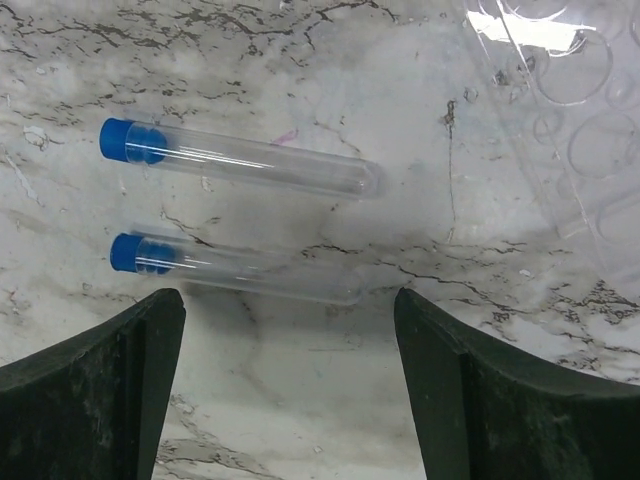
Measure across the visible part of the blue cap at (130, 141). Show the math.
Actual size ≈ 1.9 cm
Opposite edges: (99, 135), (166, 149)
Apparent size = √((166 - 99)² + (149 - 135)²) = 68 px
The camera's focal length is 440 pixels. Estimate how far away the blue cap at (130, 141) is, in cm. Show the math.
Distance = focal length · actual size / apparent size = 440 · 1.9 / 68 = 12.3 cm
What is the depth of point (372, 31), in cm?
11.9
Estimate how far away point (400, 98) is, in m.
0.125
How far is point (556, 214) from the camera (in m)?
0.134
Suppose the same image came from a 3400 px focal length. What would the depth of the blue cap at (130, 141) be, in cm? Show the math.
Distance = focal length · actual size / apparent size = 3400 · 1.9 / 68 = 95.0 cm
